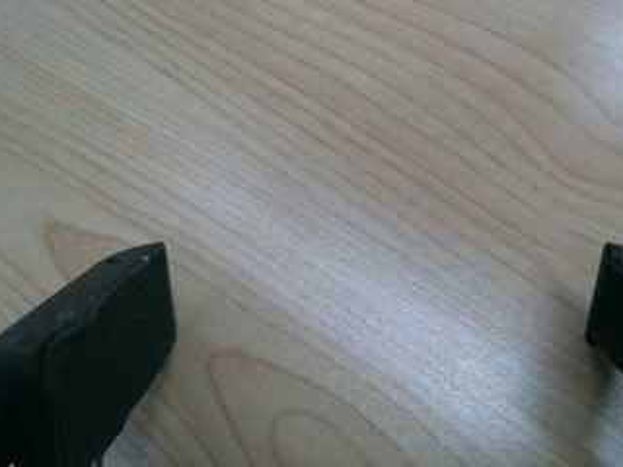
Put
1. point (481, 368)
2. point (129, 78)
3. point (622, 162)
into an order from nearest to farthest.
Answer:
1. point (481, 368)
2. point (622, 162)
3. point (129, 78)

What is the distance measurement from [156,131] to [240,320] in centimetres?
6.3

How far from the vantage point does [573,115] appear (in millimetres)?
119

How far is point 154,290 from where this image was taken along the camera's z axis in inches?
3.12

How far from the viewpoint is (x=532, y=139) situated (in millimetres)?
116

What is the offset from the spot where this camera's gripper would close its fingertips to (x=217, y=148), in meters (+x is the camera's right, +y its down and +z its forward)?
(-0.043, -0.030, 0.010)

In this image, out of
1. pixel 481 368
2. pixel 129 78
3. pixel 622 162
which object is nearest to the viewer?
pixel 481 368

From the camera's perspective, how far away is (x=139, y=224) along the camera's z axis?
11.2 centimetres

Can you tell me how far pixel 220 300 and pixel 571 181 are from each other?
0.316ft

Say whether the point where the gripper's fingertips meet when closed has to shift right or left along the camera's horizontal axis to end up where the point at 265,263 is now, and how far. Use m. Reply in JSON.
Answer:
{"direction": "left", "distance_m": 0.028}

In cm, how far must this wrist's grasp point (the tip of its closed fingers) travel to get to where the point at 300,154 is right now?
3.5

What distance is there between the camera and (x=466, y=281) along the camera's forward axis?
0.10m

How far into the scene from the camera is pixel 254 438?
0.09m

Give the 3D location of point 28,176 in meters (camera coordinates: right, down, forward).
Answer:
(-0.078, -0.016, 0.122)

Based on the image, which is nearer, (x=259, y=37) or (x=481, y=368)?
(x=481, y=368)

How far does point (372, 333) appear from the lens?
0.312 feet

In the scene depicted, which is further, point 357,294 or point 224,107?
point 224,107

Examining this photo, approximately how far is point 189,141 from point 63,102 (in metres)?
0.04

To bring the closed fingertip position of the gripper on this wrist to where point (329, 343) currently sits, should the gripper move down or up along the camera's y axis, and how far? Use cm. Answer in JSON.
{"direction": "down", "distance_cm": 1.8}

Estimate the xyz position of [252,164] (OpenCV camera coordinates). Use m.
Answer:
(-0.016, -0.019, 0.118)

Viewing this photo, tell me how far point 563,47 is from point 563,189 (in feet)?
0.18

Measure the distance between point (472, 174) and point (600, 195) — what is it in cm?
3.4

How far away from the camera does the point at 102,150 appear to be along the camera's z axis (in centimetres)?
12.4

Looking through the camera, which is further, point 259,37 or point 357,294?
point 259,37

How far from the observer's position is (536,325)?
3.66 inches

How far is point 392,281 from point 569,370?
0.142ft

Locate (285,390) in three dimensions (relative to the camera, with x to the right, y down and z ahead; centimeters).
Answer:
(-0.5, 3.4, 9.1)
